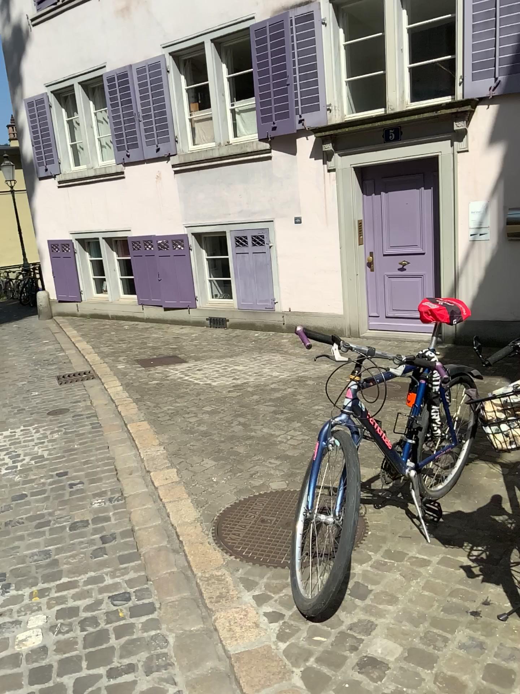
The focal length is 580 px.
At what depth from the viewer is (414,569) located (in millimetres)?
2299

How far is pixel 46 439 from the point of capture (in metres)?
4.21

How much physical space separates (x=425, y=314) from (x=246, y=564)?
134 cm

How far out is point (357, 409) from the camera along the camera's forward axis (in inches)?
85.8

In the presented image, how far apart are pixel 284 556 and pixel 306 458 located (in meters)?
1.13

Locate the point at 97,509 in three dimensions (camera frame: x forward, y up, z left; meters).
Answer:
(3.06, -0.87, 0.87)

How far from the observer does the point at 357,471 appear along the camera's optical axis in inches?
87.0

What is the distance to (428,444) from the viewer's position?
99.8 inches

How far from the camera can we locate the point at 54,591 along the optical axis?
2375 mm

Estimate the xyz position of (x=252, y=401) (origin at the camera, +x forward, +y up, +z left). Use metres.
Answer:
(4.62, -0.45, 0.07)

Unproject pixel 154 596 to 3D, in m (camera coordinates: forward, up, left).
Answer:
(2.28, -0.99, 0.42)

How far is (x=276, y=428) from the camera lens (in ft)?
13.1

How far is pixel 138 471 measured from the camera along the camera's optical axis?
11.6 feet

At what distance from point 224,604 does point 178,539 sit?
60 centimetres

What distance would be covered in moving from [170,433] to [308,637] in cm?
229

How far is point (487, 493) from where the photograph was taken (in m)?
2.91

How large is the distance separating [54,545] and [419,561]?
1670mm

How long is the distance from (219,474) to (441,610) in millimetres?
1574
